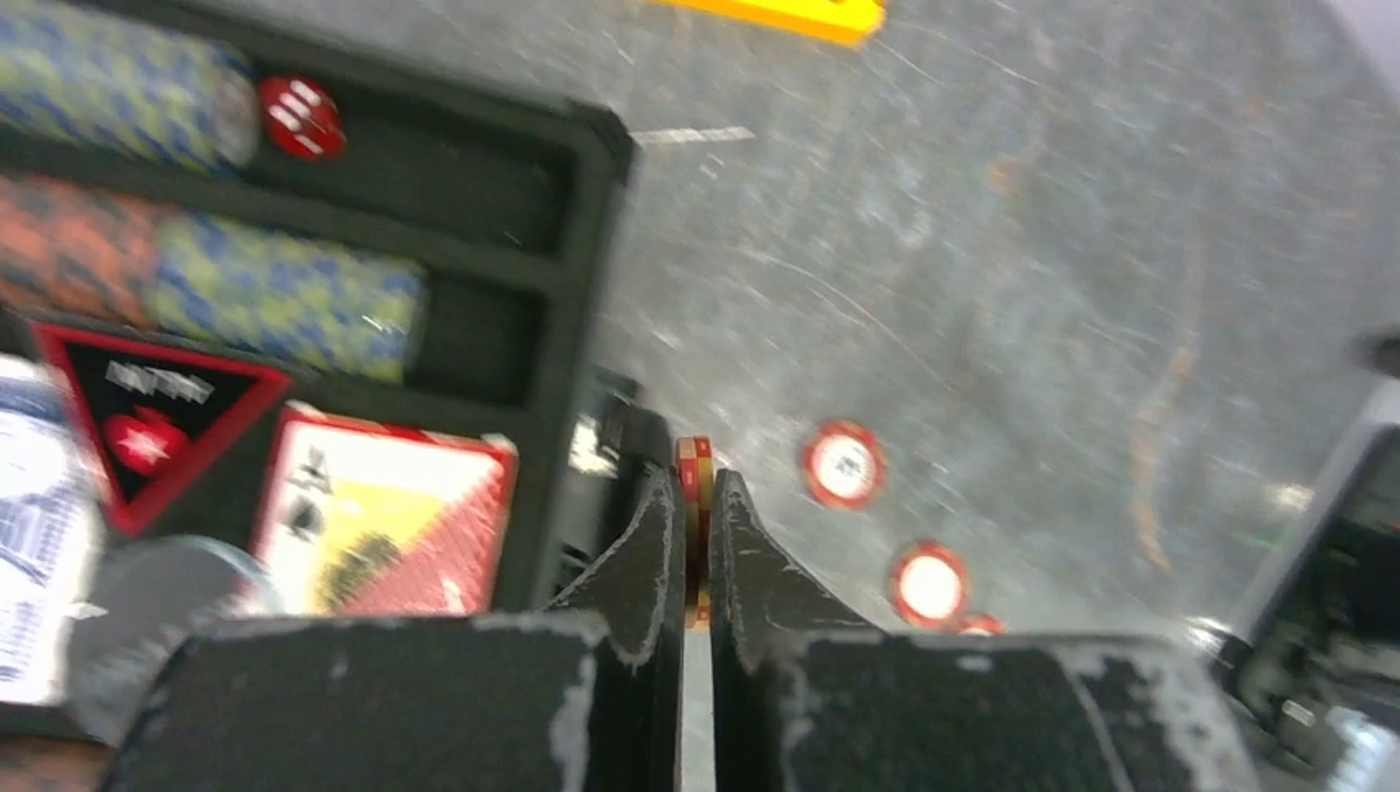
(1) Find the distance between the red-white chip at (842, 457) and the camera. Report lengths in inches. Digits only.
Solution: 12.8
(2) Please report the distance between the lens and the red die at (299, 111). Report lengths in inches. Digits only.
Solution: 9.0
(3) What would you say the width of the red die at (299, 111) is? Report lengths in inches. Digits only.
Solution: 0.8
